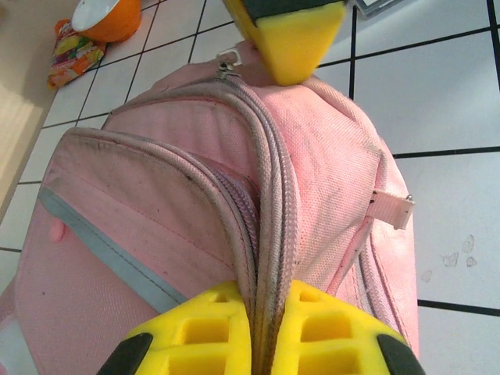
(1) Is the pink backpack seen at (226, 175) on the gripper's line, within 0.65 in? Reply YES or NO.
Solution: NO
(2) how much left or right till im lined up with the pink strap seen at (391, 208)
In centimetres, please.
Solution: It's 5.1 cm right.
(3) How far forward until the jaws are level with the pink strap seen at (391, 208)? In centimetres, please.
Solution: Looks like 2.9 cm.
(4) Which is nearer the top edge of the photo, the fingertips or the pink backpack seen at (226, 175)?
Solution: The pink backpack seen at (226, 175) is closer to the top edge than the fingertips.
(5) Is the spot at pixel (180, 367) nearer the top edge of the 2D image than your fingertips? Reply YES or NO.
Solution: NO.
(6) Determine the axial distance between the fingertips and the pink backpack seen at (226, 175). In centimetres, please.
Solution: Roughly 2.4 cm ahead of the tips.
